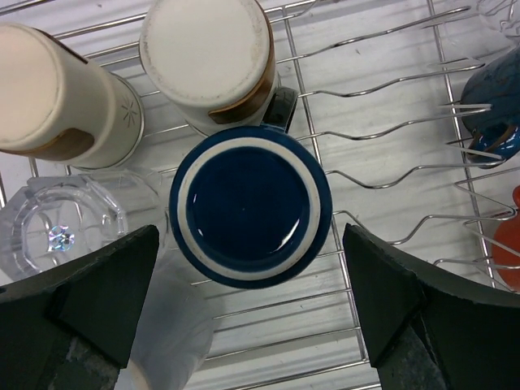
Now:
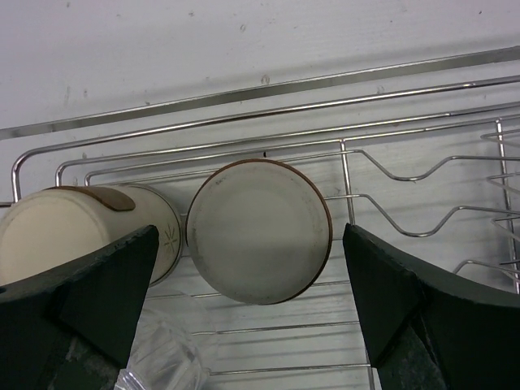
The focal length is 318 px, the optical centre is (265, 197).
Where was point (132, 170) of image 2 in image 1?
hidden
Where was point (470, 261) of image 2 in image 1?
[418, 119]
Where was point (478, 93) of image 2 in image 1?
out of view
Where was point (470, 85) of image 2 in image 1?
out of view
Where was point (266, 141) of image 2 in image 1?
hidden
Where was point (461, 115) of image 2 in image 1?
out of view
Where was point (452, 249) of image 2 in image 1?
[401, 111]
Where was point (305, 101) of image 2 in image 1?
out of view
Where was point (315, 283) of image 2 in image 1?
hidden
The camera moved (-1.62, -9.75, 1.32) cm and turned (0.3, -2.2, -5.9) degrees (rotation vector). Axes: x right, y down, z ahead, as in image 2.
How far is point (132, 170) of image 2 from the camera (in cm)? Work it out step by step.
Same point in image 1: hidden, so can't triangulate
Estimated depth ≈ 26.0 cm
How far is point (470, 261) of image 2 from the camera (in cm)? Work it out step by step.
Same point in image 1: (418, 119)
Lens distortion: small
With the camera's turn undone = (418, 119) rotated by (-0.3, 2.2, 5.9) degrees = (440, 136)
Shift in y = 136 − 261 = -125 px
Pixels from centre = 136 − 197 = -61 px
Depth = (focal length × move down − pixels from centre × move ahead) ÷ shift = (318 × (-9.75) − (-61) × 1.32) ÷ (-125) = (-3100.5 − (-80.52)) ÷ (-125) = -3019.98 ÷ (-125) = 24.2 cm
